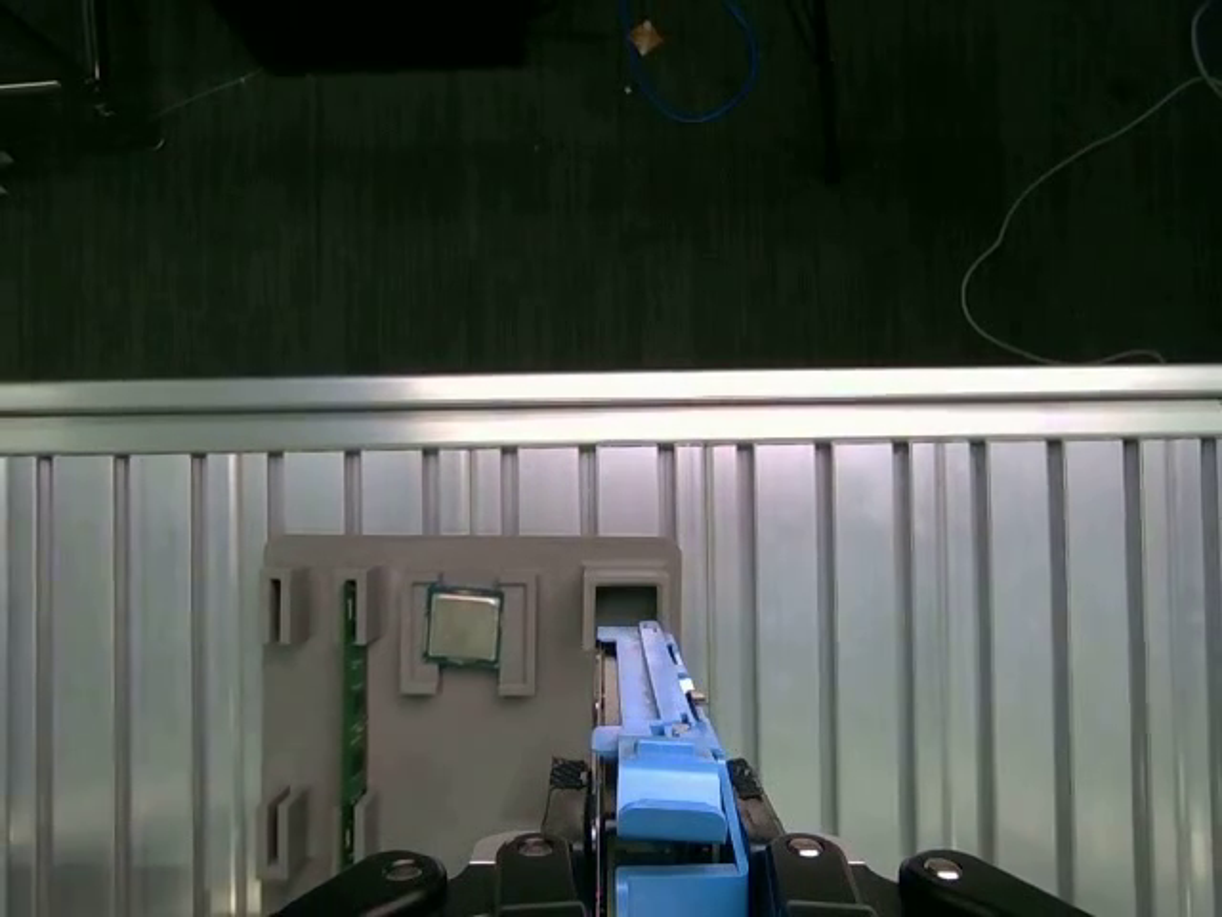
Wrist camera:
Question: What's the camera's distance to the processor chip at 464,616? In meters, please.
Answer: 0.358 meters

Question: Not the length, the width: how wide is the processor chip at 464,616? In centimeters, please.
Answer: 3.4 centimeters

